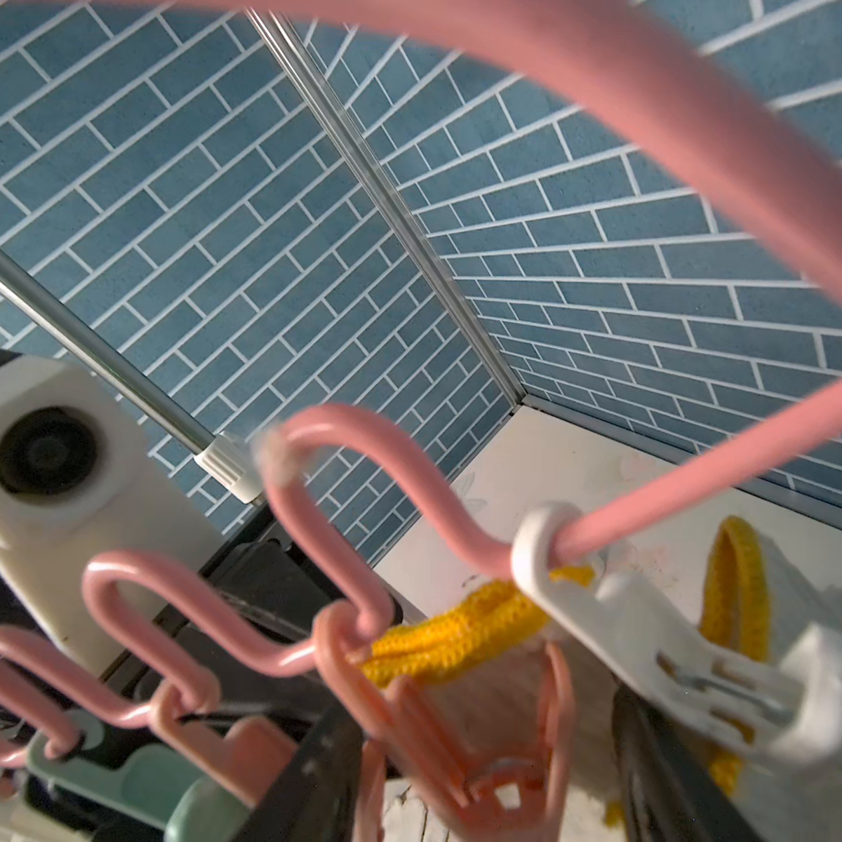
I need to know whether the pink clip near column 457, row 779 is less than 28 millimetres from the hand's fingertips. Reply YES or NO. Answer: YES.
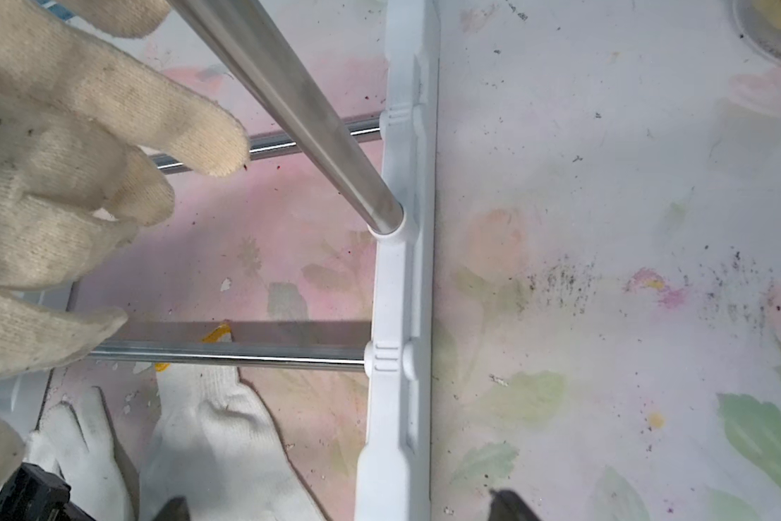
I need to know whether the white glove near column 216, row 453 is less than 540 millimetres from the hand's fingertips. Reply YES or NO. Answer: YES.
